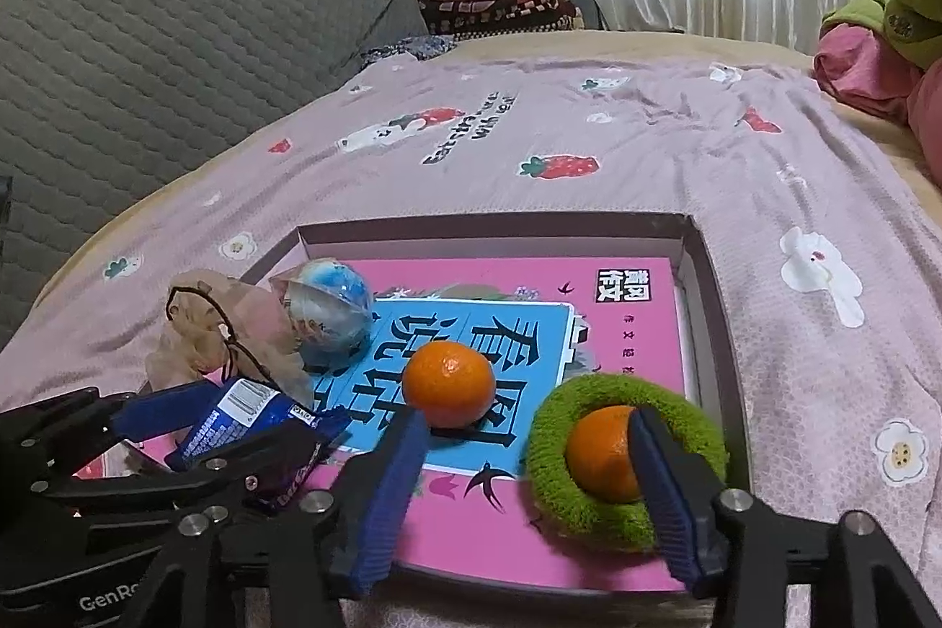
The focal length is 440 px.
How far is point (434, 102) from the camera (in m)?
0.65
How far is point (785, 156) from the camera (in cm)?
39.8
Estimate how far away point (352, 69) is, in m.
1.15
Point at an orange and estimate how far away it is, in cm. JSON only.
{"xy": [447, 379], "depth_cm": 17.1}
